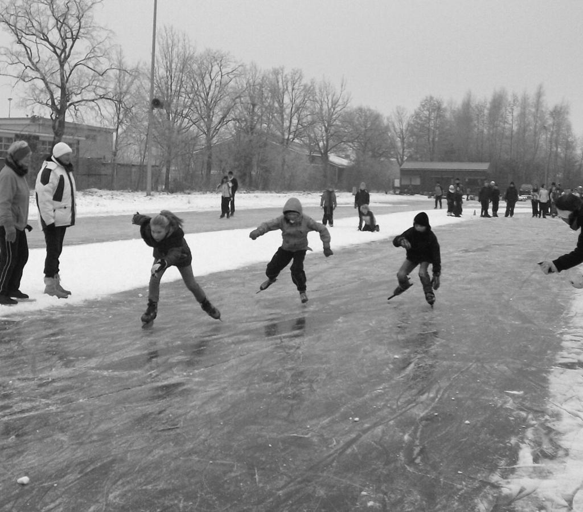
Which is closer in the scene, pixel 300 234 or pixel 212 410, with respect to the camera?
pixel 212 410

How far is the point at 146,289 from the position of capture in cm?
880

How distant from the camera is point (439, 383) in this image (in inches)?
198

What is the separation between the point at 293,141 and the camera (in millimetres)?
70188

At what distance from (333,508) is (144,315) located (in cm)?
393

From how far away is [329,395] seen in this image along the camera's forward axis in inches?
185

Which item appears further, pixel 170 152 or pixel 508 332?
pixel 170 152

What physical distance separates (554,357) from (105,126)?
46.9 m

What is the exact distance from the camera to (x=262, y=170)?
2282 inches

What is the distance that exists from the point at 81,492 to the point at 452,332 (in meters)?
4.38

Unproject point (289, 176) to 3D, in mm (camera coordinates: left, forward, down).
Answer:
(176, 60656, -7036)

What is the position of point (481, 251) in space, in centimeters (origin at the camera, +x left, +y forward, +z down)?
(-394, 1421, -9)

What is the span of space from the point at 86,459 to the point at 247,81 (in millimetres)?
60189

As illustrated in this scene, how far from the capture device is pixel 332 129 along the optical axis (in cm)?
7531

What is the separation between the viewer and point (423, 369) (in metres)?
5.41

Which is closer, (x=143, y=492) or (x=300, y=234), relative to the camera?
(x=143, y=492)

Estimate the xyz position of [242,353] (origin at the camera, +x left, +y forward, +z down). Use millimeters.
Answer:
(412, 5754, 820)

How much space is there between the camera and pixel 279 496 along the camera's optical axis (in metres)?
3.18

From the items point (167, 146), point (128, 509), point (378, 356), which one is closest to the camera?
point (128, 509)

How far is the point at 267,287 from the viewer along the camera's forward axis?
8.24 m

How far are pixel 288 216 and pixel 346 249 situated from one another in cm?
615

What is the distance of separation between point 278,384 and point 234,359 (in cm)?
73

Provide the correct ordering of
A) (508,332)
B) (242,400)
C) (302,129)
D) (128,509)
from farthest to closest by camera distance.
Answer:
1. (302,129)
2. (508,332)
3. (242,400)
4. (128,509)
